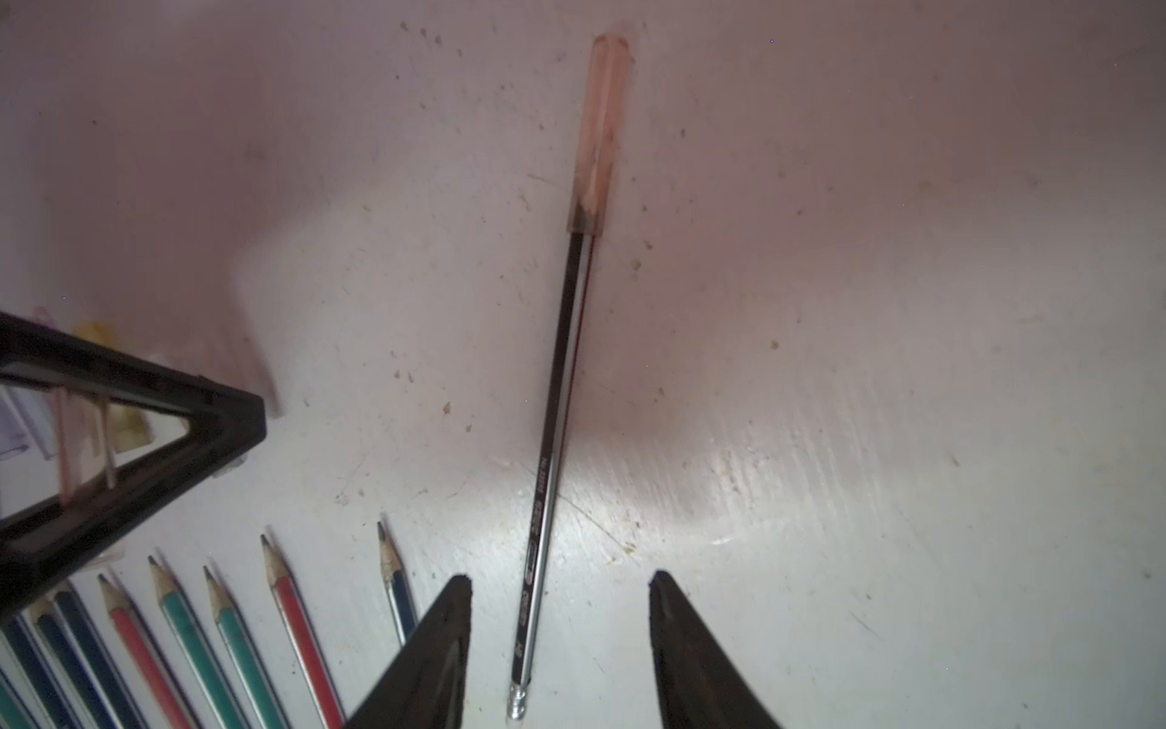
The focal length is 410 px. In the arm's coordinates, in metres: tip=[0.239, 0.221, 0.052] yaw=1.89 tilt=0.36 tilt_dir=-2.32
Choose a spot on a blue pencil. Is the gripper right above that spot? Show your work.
Blue pencil: at (95, 654)
Spot straight below the gripper: (590, 503)
Gap right in the picture ≈ -0.230 m
Gap up in the picture ≈ -0.090 m
Picture right, in the arm's axes = (cos(yaw), sin(yaw)) = (cos(1.89), sin(1.89)) = (-0.314, 0.949)
Picture up, in the arm's axes = (-sin(yaw), cos(yaw)) = (-0.949, -0.314)
Move = gap right × picture right + gap up × picture up = -0.230 × (-0.314, 0.949) + (-0.090) × (-0.949, -0.314) = (0.158, -0.190) m
Goal = tip + move = (0.239, 0.221) + (0.158, -0.190) = (0.397, 0.031) m
Length of the move = √(0.158² + (-0.190)²) = 0.247 m
Lined up (within 0.02 m)? 0.247 ≥ 0.02, so no
